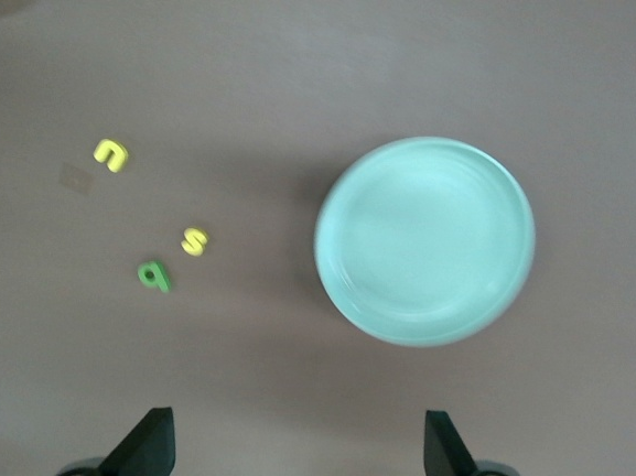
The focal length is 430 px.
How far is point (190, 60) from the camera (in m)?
0.366
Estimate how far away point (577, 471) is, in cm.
50.7
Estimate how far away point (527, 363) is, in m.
0.459
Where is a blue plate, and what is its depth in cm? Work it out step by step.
Position in the image: (426, 230)
Edges: (315, 241), (534, 241)
Span in the image = 534 - 315 = 219 px
Physical span: about 19.9 cm
Distance from the camera = focal length * physical span / span in the image = 430 * 19.9 / 219 = 39.1 cm
